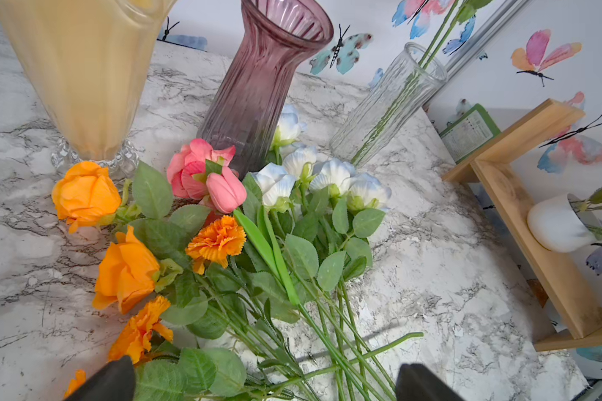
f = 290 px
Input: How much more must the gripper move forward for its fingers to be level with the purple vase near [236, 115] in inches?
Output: Estimated 11.2 inches.
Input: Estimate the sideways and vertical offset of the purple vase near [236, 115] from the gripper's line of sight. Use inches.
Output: That's 1.3 inches to the left and 1.3 inches up.
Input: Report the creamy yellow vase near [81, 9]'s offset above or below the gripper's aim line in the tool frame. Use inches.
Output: Shift 4.4 inches up to line up.
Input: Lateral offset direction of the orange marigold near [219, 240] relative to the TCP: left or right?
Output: I'm going with left.
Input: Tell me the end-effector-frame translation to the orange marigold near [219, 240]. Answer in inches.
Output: In the end effector's own frame, reaching the orange marigold near [219, 240] takes a move of 1.7 inches to the left, 2.3 inches down and 6.9 inches forward.
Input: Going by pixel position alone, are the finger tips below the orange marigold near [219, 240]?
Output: Yes.
